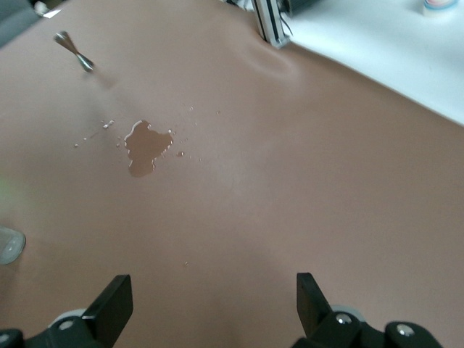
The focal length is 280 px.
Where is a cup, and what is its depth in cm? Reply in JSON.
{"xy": [11, 239], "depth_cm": 61.7}
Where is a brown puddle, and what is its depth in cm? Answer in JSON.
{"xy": [146, 144], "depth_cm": 64.8}
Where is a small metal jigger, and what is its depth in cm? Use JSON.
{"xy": [85, 64], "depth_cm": 90.4}
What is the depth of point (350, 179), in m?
0.444
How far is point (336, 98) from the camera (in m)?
0.530
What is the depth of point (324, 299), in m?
0.121
